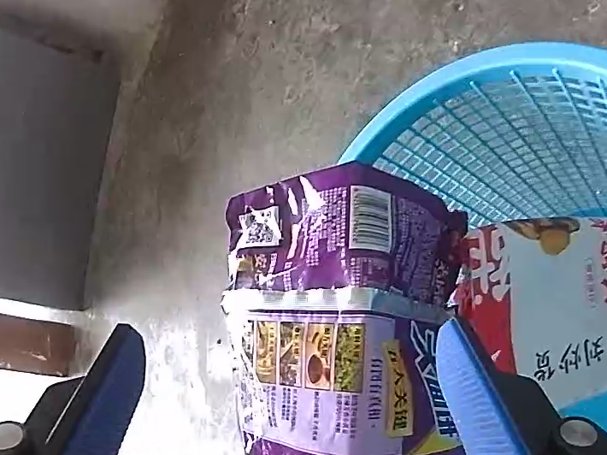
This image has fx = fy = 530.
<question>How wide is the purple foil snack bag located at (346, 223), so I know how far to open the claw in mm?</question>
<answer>66</answer>
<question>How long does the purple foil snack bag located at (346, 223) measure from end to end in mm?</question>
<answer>146</answer>
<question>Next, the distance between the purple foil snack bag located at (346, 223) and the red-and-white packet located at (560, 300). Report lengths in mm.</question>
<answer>143</answer>
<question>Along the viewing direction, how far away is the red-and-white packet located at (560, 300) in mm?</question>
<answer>285</answer>
